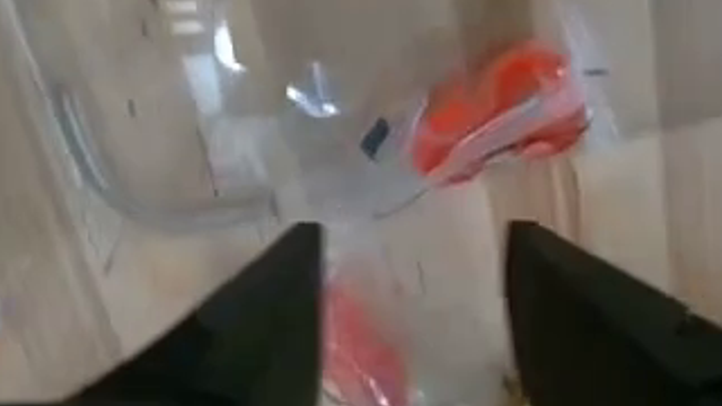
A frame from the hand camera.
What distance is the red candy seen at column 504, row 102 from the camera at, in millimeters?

175 mm from the camera.

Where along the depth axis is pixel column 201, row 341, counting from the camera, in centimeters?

It's roughly 7.0 cm from the lens.

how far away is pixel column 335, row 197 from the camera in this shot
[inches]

I'd say 7.2 in.

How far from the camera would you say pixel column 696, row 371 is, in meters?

About 0.065 m.

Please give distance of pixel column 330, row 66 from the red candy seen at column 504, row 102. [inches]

Around 1.7 in, point to point.

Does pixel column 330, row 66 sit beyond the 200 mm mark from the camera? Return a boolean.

False

